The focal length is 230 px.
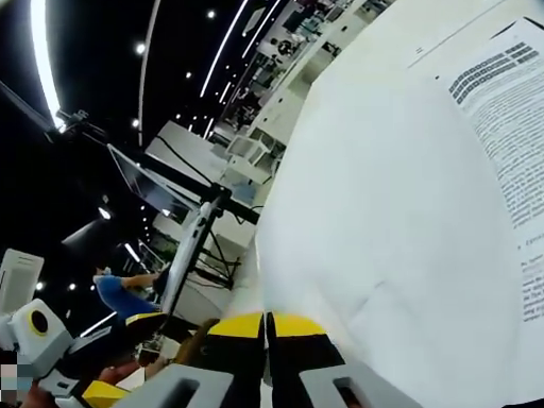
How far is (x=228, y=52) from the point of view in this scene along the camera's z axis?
4.589m

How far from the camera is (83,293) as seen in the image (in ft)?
10.780

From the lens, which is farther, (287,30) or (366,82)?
(287,30)

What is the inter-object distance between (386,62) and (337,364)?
0.486m

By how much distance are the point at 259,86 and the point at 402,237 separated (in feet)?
18.051

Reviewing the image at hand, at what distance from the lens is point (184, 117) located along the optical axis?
15.972 feet

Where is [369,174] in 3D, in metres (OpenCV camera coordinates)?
(0.112, -0.035, 0.241)

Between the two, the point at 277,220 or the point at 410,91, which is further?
the point at 277,220

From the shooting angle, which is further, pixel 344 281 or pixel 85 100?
pixel 85 100

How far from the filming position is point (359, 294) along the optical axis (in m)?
0.164

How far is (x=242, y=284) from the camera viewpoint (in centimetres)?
42.1

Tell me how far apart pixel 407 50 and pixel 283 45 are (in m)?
5.484

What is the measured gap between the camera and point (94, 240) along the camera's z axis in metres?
1.213

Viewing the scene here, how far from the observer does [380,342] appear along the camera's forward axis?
11.7 cm

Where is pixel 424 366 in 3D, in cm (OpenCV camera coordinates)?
(8.8, 8.9, 7.9)

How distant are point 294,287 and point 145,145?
501.0 cm

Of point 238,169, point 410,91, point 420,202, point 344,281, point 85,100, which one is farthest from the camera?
point 238,169

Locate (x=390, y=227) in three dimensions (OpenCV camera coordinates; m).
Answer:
(0.101, 0.019, 0.171)

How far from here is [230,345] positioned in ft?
0.231

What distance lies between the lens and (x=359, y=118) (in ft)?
1.107

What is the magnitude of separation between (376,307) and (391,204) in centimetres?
9.3

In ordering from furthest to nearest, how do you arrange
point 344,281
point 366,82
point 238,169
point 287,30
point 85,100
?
point 287,30
point 238,169
point 85,100
point 366,82
point 344,281

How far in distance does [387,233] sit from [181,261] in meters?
0.370
